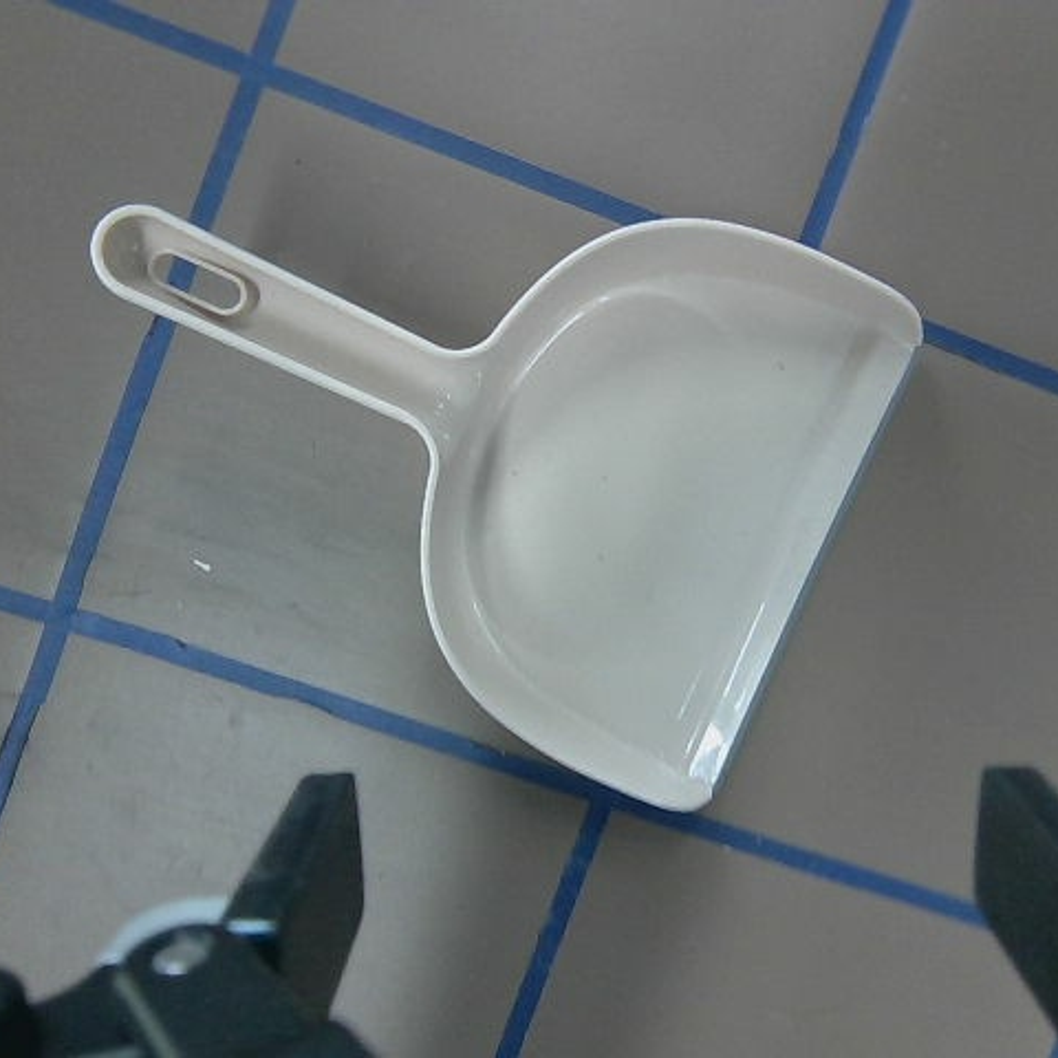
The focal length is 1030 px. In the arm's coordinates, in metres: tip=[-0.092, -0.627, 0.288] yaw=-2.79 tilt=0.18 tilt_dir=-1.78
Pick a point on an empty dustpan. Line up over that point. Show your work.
Empty dustpan: at (664, 532)
Spot straight below the gripper: (572, 584)
Gap right in the picture ≈ 0.039 m
Gap up in the picture ≈ 0.021 m
Picture right, in the arm's axes = (cos(yaw), sin(yaw)) = (cos(-2.79), sin(-2.79)) = (-0.939, -0.344)
Picture up, in the arm's axes = (-sin(yaw), cos(yaw)) = (0.344, -0.939)
Move = gap right * picture right + gap up * picture up = 0.039 * (-0.939, -0.344) + 0.021 * (0.344, -0.939) = (-0.029, -0.033) m
New position = tip + move = (-0.092, -0.627) + (-0.029, -0.033) = (-0.121, -0.660) m
Length of the move = sqrt((-0.029)^2 + (-0.033)^2) = 0.044 m
Lined up already (within 0.02 m)? 0.044 >= 0.02, so no
